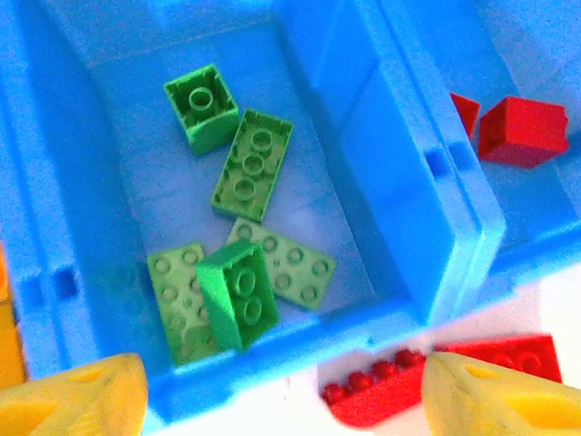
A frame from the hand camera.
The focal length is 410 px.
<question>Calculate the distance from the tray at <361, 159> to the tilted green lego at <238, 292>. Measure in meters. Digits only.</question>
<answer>0.092</answer>
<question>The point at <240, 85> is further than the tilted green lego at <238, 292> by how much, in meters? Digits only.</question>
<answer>0.071</answer>
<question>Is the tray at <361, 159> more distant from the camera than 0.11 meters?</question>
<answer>yes</answer>
